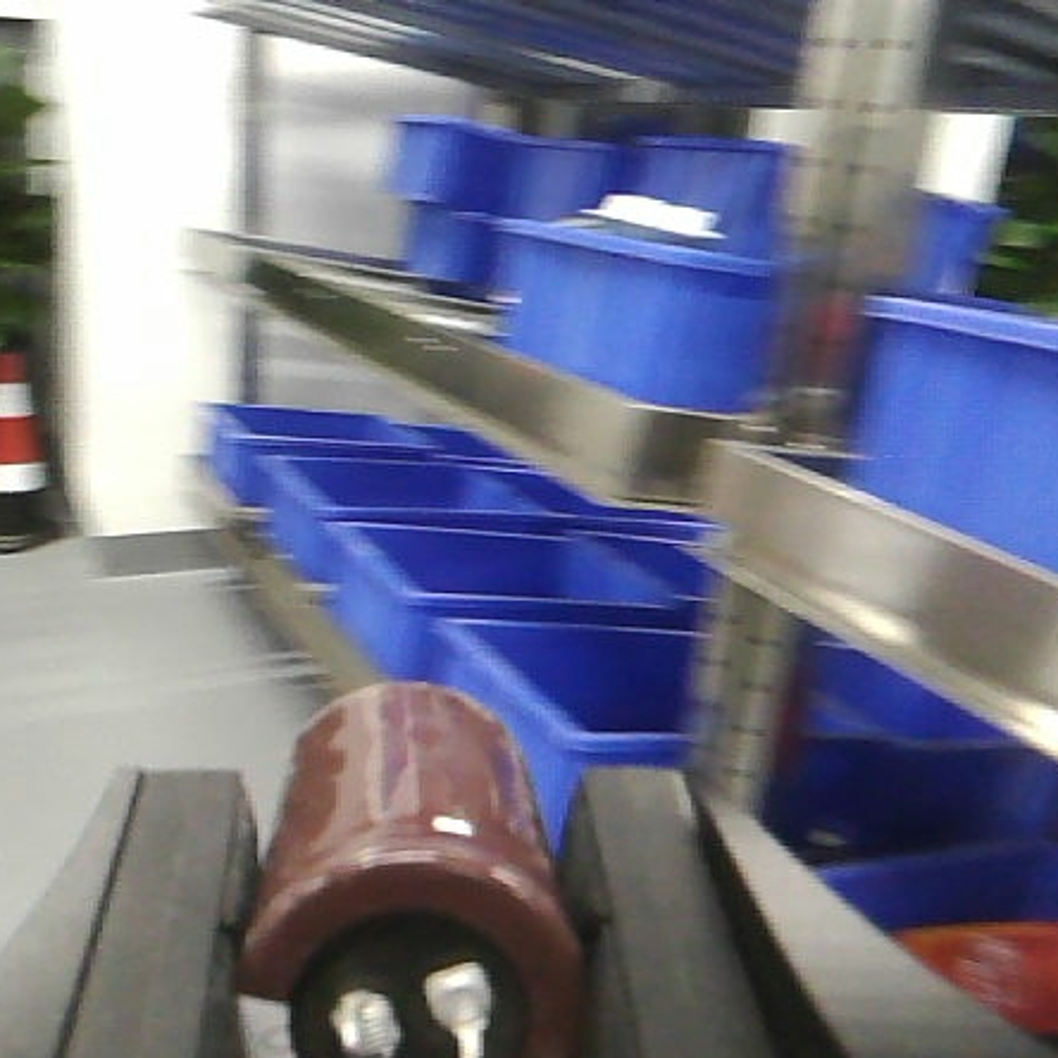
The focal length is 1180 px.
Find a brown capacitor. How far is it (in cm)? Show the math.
Location: (413, 916)
Endpoints: (253, 912), (565, 912)
Size in the image = 565 − 253 = 312 px
Physical size ≈ 2.6 cm
Depth = focal length × physical size / size in the image = 1180 × 2.6 / 312 = 9.8 cm
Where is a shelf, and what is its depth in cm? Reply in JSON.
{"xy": [599, 430], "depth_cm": 113.7}
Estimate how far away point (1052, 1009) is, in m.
1.027
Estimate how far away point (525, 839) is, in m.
0.105
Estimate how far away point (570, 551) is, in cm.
198.2
